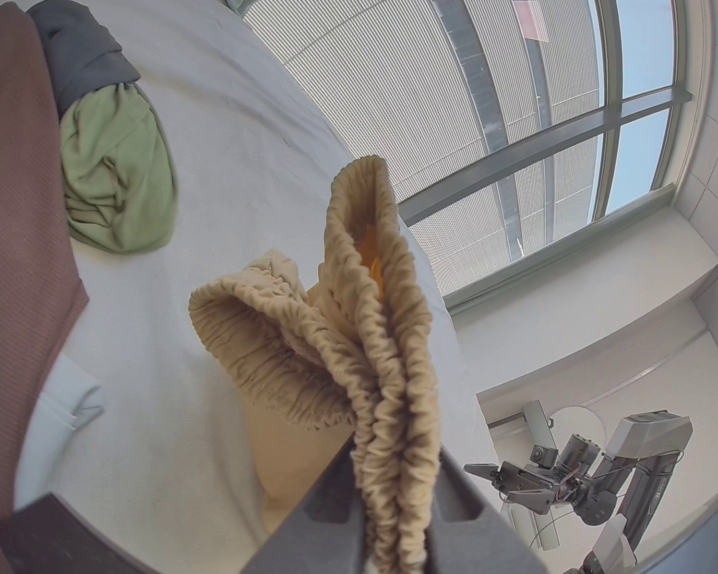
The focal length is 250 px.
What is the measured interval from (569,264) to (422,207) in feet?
4.75

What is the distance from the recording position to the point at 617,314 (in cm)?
131.2

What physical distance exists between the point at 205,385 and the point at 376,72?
47.22 inches

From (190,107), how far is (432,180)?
1323mm

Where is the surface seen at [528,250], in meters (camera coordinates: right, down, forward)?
(1.391, -0.323, 1.767)

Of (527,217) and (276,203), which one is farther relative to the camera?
(527,217)

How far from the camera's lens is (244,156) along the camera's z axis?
30.6 cm

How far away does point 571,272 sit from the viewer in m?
1.62

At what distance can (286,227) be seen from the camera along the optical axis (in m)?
0.33

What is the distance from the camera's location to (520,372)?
5.394 ft

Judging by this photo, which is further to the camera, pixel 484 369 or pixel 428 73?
pixel 484 369

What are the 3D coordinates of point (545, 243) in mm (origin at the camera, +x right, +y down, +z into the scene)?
(1556, -384, 1731)

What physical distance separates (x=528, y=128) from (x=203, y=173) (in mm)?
1620

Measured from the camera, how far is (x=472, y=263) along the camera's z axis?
1810mm

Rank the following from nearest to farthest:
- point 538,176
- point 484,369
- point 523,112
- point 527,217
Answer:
point 523,112, point 538,176, point 527,217, point 484,369

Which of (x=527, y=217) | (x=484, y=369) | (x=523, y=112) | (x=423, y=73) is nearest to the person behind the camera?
(x=423, y=73)

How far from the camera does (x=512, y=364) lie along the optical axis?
1.70 meters

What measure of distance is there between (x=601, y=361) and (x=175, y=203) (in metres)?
3.01

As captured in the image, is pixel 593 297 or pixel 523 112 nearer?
pixel 523 112

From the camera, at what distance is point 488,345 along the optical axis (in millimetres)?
1857

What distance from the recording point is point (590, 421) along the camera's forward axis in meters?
1.54

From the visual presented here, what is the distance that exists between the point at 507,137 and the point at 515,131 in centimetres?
6.1

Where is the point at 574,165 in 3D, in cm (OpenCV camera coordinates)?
(144.2, -86.3, 122.6)
